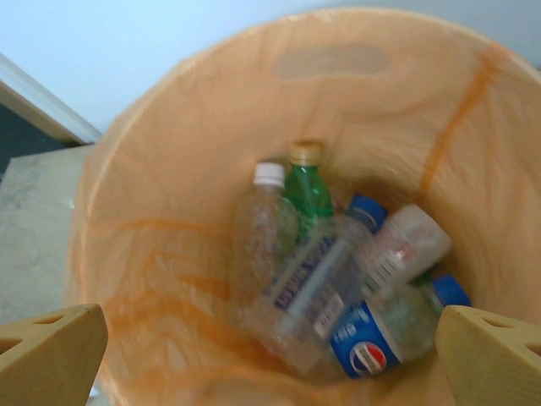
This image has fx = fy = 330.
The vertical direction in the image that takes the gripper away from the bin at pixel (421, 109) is down.
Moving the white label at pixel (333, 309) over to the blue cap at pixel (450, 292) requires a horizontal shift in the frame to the right.
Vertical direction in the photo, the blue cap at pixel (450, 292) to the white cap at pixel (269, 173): up.
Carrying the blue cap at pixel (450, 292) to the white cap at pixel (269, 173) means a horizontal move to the left in the frame.
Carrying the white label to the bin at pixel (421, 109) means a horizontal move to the right in the frame.
